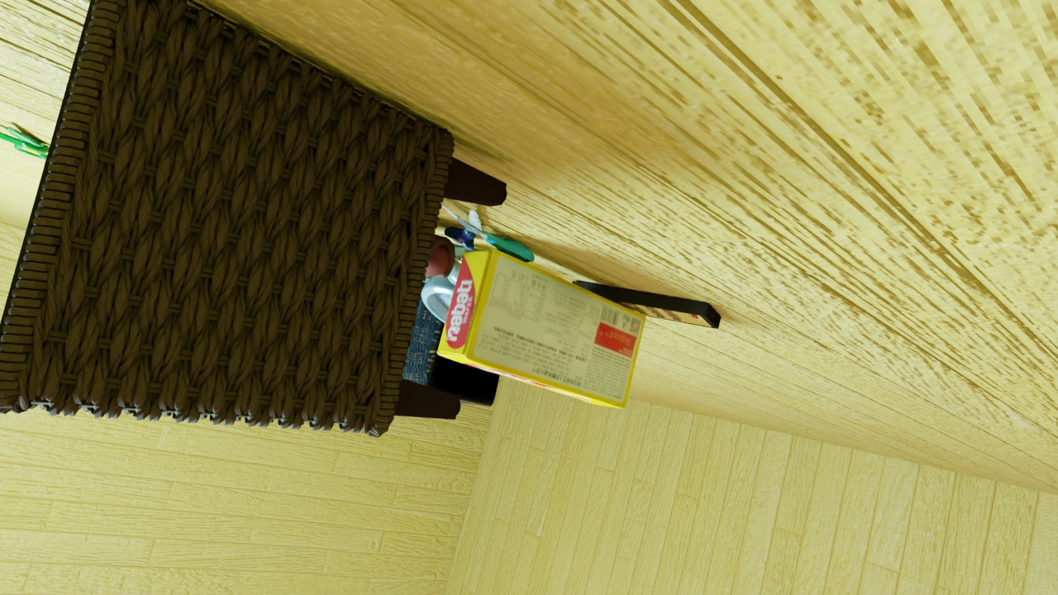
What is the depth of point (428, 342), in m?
0.83
